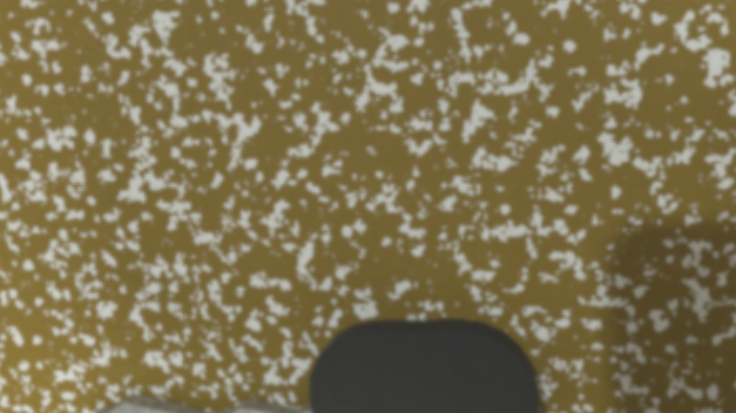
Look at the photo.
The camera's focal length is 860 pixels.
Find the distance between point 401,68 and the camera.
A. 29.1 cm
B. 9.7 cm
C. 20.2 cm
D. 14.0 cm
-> B
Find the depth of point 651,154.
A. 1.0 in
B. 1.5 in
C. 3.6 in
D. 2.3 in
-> C
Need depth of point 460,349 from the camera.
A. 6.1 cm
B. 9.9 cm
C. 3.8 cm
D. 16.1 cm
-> B
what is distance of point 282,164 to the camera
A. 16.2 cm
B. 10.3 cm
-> B
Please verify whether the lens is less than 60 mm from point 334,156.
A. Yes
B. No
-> B
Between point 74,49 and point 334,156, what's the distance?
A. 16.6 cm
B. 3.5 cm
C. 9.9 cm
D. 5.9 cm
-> B
